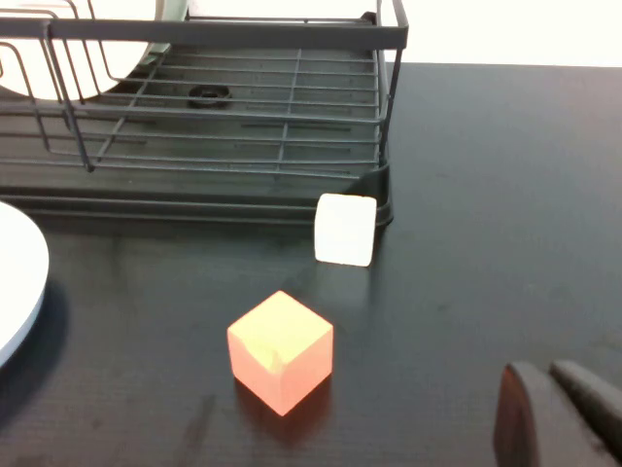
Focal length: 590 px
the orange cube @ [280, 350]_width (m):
0.053
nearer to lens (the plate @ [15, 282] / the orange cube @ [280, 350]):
orange cube
